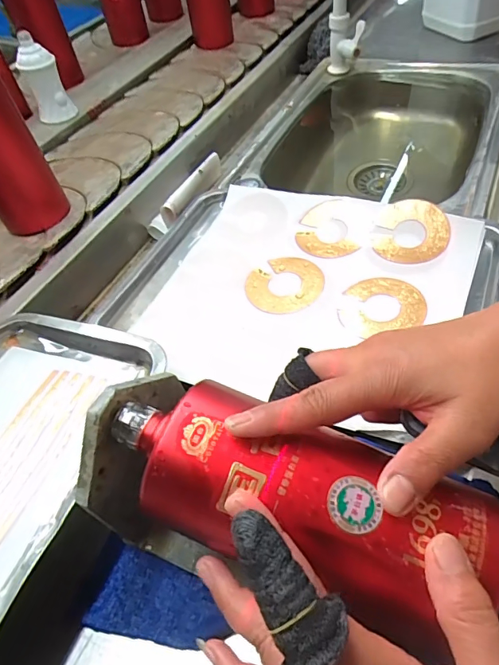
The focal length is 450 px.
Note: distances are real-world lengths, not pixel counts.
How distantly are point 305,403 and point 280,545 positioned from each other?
7.1 centimetres

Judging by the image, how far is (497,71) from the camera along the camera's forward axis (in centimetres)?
72.0

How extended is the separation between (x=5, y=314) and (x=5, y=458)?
6.42 inches

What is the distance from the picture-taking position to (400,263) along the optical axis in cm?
47.5

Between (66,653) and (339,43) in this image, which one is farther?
(339,43)

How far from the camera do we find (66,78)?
92.7 cm

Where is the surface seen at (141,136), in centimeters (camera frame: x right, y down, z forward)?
(-16.8, -30.8, 72.5)

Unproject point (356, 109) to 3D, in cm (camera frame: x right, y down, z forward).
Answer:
(20.9, -43.4, 86.6)

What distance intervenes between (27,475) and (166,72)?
816 mm

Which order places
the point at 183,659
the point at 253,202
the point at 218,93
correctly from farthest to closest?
the point at 218,93, the point at 253,202, the point at 183,659

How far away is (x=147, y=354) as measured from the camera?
38.2 cm

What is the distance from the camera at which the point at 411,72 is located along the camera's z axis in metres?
0.792

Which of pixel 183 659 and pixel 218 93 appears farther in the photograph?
pixel 218 93

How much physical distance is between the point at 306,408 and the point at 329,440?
3.3cm

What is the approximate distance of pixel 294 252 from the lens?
51.8 centimetres

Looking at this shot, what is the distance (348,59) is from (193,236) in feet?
1.741

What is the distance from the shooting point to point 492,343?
22.7 centimetres

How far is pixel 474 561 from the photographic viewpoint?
197mm

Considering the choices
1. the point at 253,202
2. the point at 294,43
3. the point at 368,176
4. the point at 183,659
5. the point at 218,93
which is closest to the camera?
the point at 183,659

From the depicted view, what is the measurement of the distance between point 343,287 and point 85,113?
1.895 ft

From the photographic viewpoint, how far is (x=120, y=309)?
0.501m

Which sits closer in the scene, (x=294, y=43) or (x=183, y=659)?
(x=183, y=659)

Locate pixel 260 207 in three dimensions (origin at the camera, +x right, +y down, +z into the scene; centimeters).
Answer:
(1.6, -15.9, 57.8)
